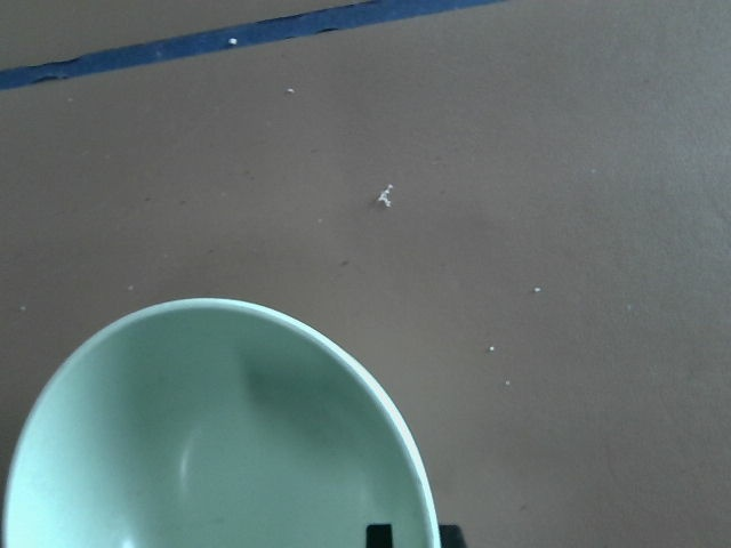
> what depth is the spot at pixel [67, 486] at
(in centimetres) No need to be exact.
Approximately 17 centimetres.
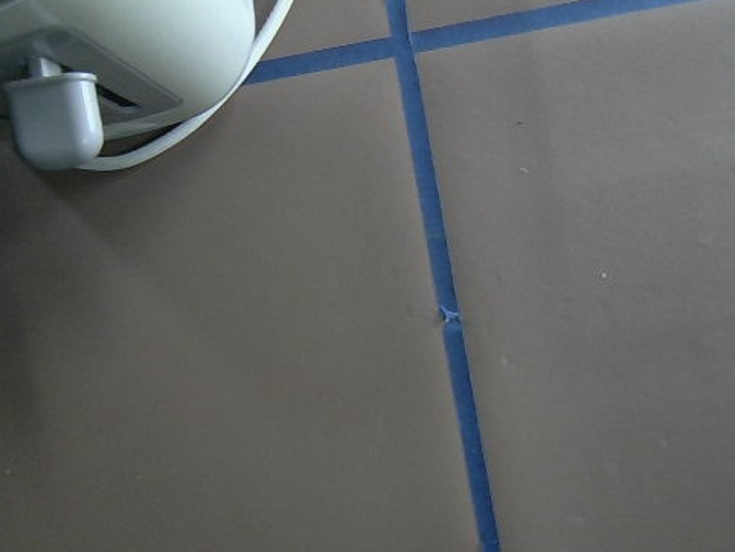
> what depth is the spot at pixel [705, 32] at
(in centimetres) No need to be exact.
Approximately 34 centimetres.
